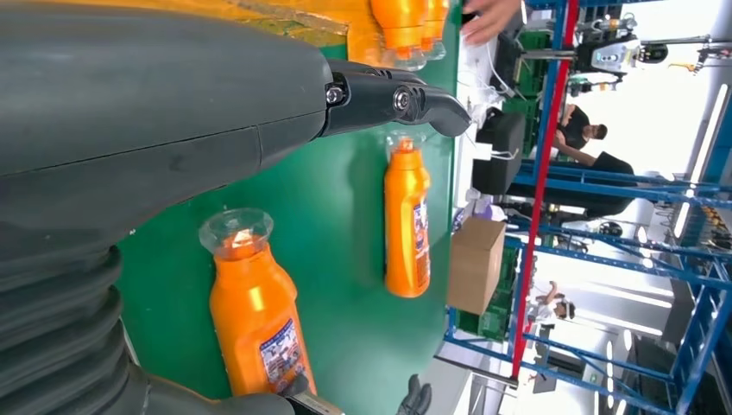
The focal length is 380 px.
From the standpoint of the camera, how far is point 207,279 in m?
0.351

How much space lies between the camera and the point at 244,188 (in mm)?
375

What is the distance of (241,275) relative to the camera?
1.070 feet
